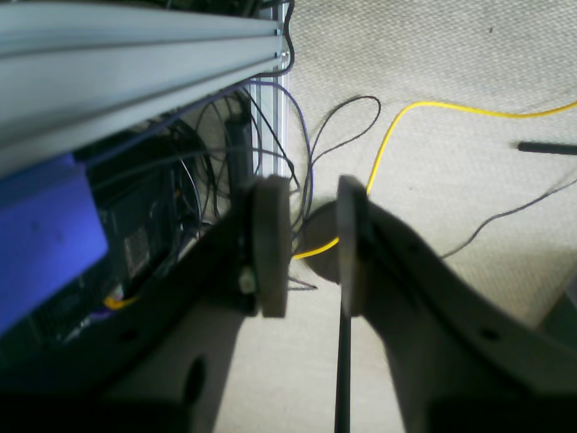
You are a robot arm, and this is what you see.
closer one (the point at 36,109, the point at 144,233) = The point at 36,109
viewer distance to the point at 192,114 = 66.4 centimeters
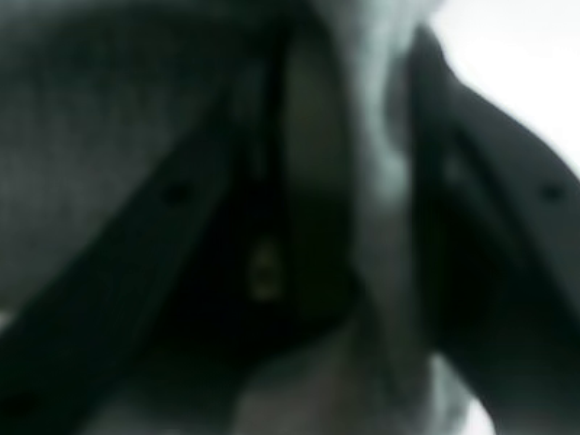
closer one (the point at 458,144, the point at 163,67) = The point at 458,144
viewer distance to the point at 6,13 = 11.7 centimeters
